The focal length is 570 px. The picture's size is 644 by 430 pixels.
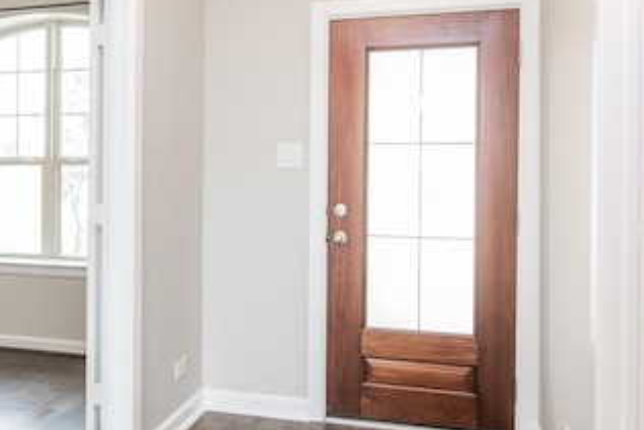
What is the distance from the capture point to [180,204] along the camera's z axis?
2851 millimetres

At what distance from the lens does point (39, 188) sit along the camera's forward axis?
4.31 meters

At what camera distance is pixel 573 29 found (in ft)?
6.94

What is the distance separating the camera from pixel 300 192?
120 inches

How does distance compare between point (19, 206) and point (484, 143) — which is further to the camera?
point (19, 206)

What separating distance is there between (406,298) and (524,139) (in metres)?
0.99

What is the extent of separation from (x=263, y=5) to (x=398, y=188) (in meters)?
1.23

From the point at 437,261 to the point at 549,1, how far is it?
1.34 metres

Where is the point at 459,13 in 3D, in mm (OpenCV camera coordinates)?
(680, -1021, 2868)

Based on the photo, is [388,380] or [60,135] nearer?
[388,380]

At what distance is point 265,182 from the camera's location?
121 inches

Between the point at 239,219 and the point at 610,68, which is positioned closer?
the point at 610,68

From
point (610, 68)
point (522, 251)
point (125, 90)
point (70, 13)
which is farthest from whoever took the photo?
point (70, 13)

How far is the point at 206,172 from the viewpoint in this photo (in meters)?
3.13

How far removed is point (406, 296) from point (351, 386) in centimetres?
56

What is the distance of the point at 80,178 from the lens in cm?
426

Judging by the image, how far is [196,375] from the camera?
10.2 feet

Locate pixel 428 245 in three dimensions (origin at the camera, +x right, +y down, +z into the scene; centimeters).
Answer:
(54, 15, 300)

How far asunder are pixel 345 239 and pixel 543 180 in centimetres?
100

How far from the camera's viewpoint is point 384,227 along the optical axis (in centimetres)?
303

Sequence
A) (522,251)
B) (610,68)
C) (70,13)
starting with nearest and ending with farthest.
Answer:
(610,68), (522,251), (70,13)

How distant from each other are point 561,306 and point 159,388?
1814 millimetres

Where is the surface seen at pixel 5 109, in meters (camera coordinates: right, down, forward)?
(-2.56, -0.85, 4.33)
